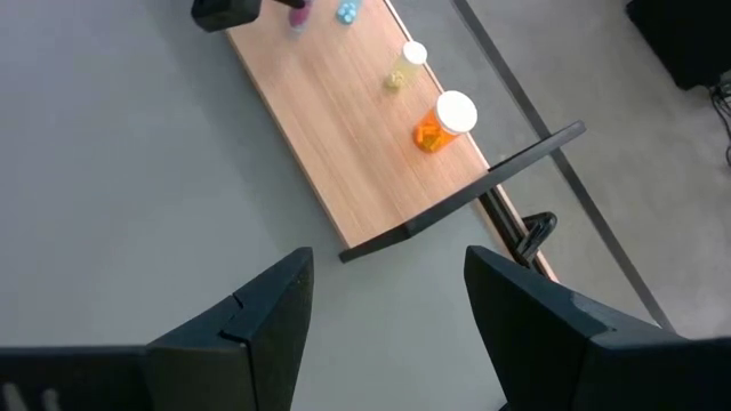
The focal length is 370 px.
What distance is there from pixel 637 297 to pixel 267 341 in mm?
1943

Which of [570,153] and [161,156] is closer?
[161,156]

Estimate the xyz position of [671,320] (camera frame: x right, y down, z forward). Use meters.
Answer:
(1.333, 0.500, 1.578)

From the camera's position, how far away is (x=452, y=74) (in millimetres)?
1537

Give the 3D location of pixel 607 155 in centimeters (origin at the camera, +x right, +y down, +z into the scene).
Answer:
(113.6, -22.3, 169.9)

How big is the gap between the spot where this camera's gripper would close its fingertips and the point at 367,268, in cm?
30.9

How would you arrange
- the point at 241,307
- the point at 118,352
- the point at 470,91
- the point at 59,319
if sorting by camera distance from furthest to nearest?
the point at 470,91 → the point at 59,319 → the point at 241,307 → the point at 118,352

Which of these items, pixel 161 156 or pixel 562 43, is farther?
pixel 562 43

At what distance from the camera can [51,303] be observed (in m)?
0.32

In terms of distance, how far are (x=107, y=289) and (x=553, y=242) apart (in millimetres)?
1540

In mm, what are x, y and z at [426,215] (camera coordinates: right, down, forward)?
(43, 7, 247)

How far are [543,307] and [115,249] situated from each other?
384 mm

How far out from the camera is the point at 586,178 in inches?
64.19

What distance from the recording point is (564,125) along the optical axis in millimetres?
1667

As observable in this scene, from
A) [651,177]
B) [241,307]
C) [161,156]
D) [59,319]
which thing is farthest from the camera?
[651,177]

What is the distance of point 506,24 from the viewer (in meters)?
1.71

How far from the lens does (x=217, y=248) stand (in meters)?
0.37

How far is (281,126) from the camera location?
381 millimetres

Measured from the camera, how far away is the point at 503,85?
1.61m

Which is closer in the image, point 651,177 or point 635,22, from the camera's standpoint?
point 651,177

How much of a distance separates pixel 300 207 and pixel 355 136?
0.320 feet

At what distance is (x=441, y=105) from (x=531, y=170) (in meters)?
1.34

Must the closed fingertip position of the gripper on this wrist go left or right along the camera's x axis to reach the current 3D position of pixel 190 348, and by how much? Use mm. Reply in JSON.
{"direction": "left", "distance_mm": 31}

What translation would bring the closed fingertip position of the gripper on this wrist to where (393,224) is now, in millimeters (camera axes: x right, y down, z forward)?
(23, 3, 278)

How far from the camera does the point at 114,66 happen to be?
0.39m

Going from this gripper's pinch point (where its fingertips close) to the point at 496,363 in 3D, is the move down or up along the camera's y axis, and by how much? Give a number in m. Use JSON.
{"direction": "down", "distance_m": 0.020}

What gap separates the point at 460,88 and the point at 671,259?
1.24 m
